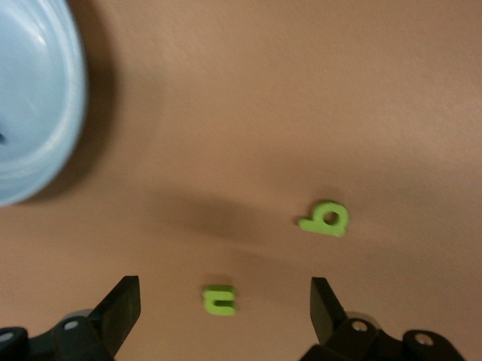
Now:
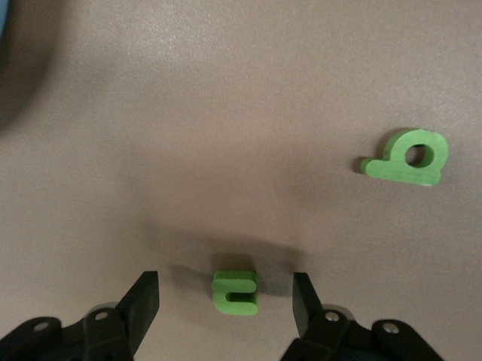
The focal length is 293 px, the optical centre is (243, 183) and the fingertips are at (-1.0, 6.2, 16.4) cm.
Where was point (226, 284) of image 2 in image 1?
[213, 294]
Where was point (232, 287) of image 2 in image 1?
[217, 296]
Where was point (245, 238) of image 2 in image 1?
[225, 264]
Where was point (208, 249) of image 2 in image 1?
[201, 271]
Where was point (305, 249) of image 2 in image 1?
[265, 272]
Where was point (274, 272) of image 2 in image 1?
[245, 287]
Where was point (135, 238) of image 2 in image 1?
[148, 262]
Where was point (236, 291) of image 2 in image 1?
[220, 299]
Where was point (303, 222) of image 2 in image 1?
[263, 255]
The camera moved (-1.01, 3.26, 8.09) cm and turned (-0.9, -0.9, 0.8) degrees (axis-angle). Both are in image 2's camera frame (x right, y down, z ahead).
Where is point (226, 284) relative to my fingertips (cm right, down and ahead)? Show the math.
Same point in image 1: (213, 294)
Lens distortion: small
With the camera's turn undone = (213, 294) rotated by (0.9, 0.9, -0.8) degrees = (219, 289)
Shift in x = 219 - 226 = -7 px, too small to triangulate
Estimated depth ~ 14.9 cm
Right of the camera = (x - centre x) * depth / focal length = (226 - 243) * 14.9 / 293 = -0.9 cm
Down from the camera = (y - centre y) * depth / focal length = (284 - 183) * 14.9 / 293 = 5.1 cm
From the fingertips = (right, down, depth) - fingertips = (-0.9, 5.1, 14.9) - (-1.0, 6.2, 16.4) = (0.1, -1.1, -1.5) cm
Would closing now pinch that exact spot? maybe
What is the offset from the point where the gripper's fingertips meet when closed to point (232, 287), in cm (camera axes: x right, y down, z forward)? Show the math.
Same point in image 1: (217, 296)
Lens distortion: small
With the camera's turn undone = (217, 296) rotated by (0.9, 0.9, -0.8) degrees = (223, 291)
Shift in x = 223 - 232 = -9 px, too small to triangulate
Estimated depth ~ 15.0 cm
Right of the camera = (x - centre x) * depth / focal length = (232 - 243) * 15.0 / 293 = -0.6 cm
Down from the camera = (y - centre y) * depth / focal length = (287 - 183) * 15.0 / 293 = 5.3 cm
From the fingertips = (right, down, depth) - fingertips = (-0.6, 5.3, 15.0) - (-1.0, 6.2, 16.4) = (0.4, -0.9, -1.4) cm
Would closing now pinch that exact spot? yes
